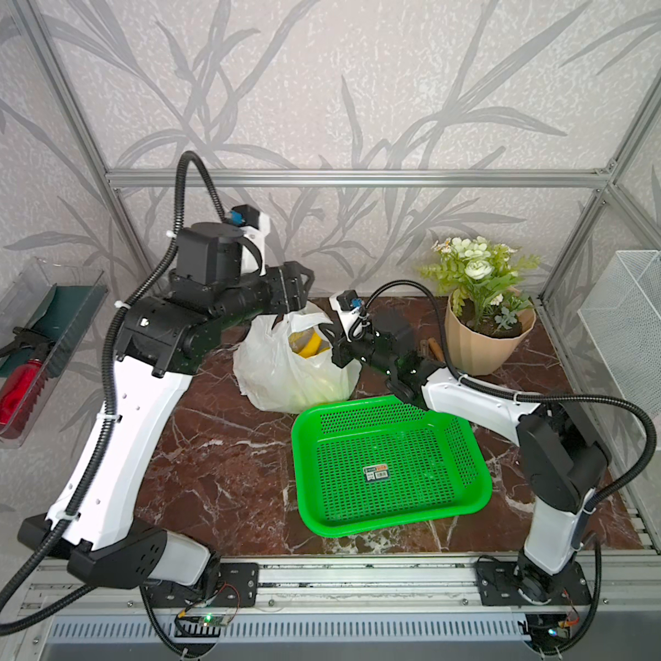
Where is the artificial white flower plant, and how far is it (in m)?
(479, 275), 0.857 m
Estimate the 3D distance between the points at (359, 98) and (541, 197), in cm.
52.6
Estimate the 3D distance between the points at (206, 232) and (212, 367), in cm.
69.2
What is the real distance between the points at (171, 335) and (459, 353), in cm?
75.7
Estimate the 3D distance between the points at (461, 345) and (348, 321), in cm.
35.7
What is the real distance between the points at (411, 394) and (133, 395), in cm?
42.7
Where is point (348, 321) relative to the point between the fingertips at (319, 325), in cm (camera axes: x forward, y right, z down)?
-9.5, 5.9, -0.7
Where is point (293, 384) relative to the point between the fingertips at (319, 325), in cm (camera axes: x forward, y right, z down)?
2.9, -5.6, 12.6
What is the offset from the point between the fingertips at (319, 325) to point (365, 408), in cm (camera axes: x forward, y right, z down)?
4.7, 10.0, 18.1
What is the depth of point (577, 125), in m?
0.889
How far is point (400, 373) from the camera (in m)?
0.692
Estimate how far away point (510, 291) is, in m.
0.981
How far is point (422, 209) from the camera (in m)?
1.056
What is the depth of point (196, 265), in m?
0.421
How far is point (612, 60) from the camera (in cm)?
79.7
